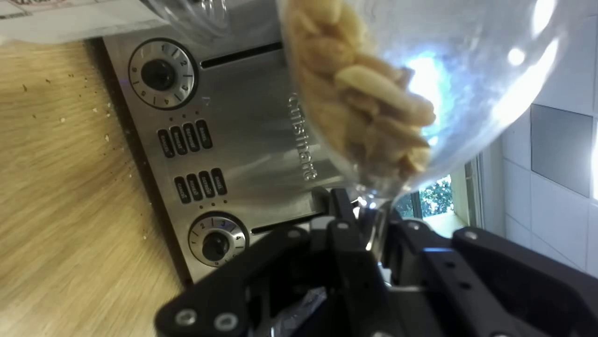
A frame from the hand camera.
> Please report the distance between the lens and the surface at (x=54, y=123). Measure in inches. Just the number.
8.0
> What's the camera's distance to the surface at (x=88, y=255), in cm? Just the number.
20.4
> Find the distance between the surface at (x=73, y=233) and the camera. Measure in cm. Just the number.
19.6
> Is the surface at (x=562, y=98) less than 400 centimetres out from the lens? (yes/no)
Yes
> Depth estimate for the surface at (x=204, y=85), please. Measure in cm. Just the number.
26.3
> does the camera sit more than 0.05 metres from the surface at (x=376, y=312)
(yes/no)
Yes
